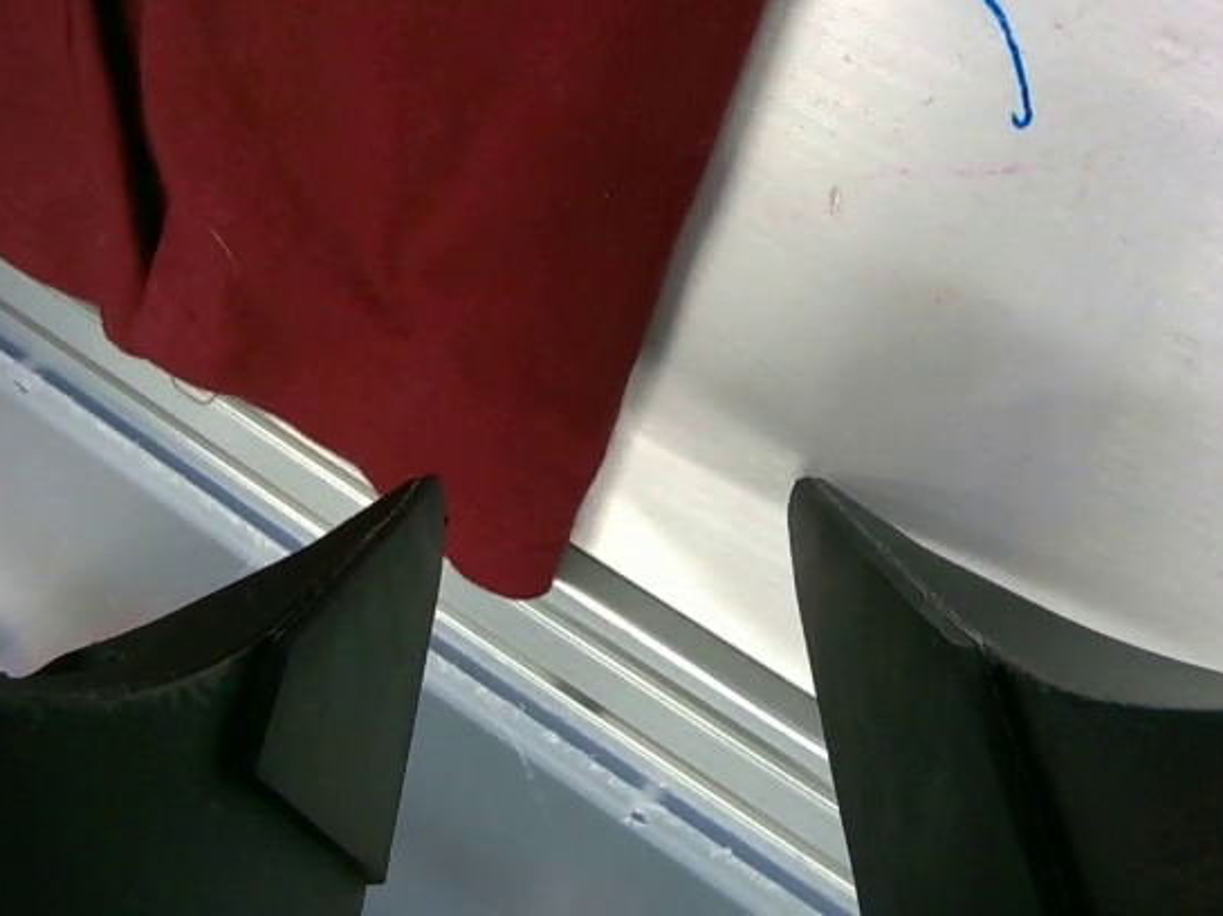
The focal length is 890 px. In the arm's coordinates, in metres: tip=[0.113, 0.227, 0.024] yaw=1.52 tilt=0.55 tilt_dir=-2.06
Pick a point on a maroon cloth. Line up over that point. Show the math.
Maroon cloth: pixel (353, 113)
Where the gripper would land: (668, 431)
Error right in the picture ≈ -0.058 m
Error up in the picture ≈ 0.052 m
Picture right, in the arm's axes = (cos(yaw), sin(yaw)) = (cos(1.52), sin(1.52)) = (0.051, 0.999)
Picture up, in the arm's axes = (-sin(yaw), cos(yaw)) = (-0.999, 0.051)
Move = error right × picture right + error up × picture up = -0.058 × (0.051, 0.999) + 0.052 × (-0.999, 0.051) = (-0.055, -0.055) m
Target = tip + move = (0.113, 0.227) + (-0.055, -0.055) = (0.058, 0.172) m
Length of the move = √((-0.055)² + (-0.055)²) = 0.078 m
Lined up to begin with (within 0.02 m)? 0.078 ≥ 0.02, so no
